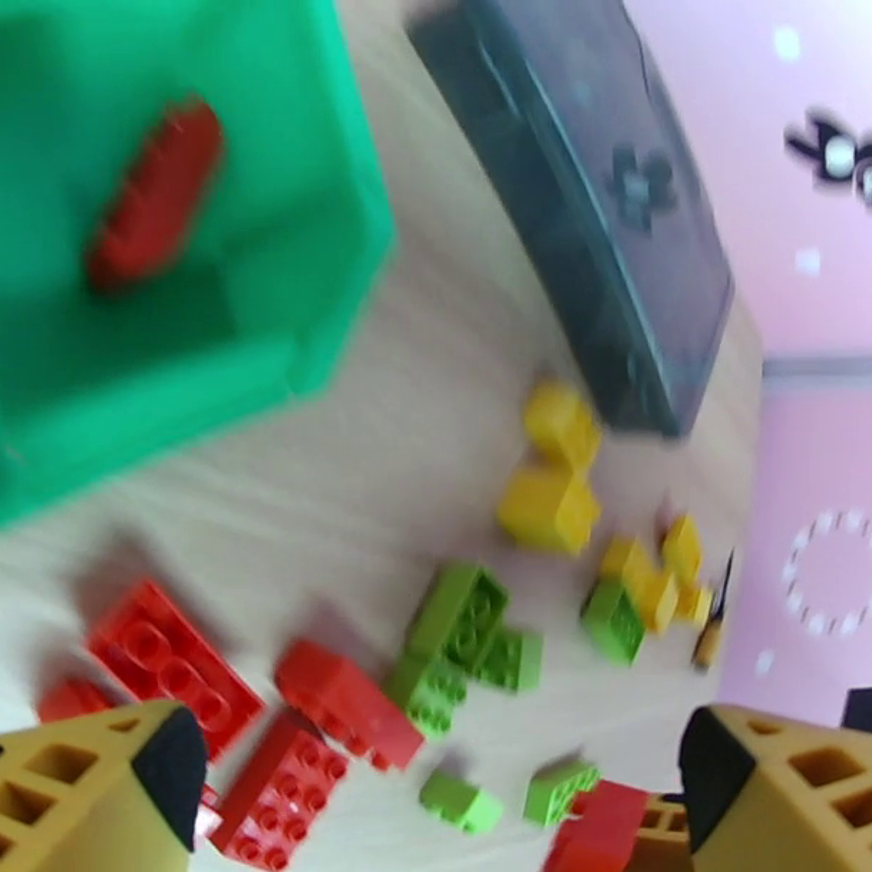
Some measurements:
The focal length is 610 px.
### How far is it from the fingertips to the black container at (554, 92)?
A: 14.9 centimetres
B: 4.3 centimetres
C: 8.0 centimetres
D: 27.8 centimetres
D: 27.8 centimetres

### Is the green brick at (471, 809) less than 14 centimetres away from the gripper tips or not?
A: Yes
B: No
B: No

